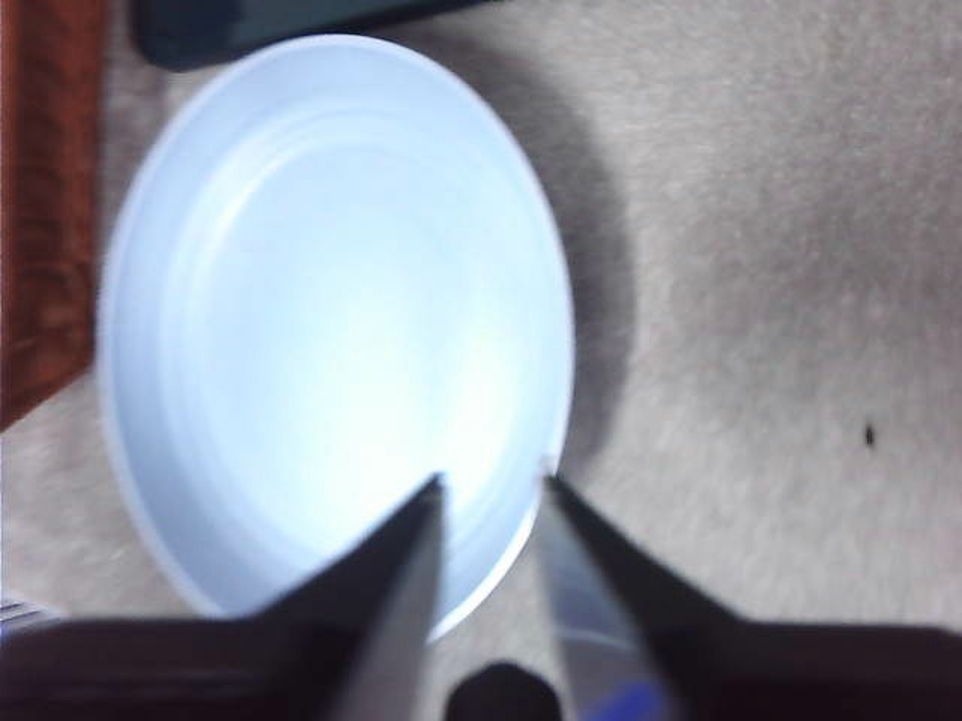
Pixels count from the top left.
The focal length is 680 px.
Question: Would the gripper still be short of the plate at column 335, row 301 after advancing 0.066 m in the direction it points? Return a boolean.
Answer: true

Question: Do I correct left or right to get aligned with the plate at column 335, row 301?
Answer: left

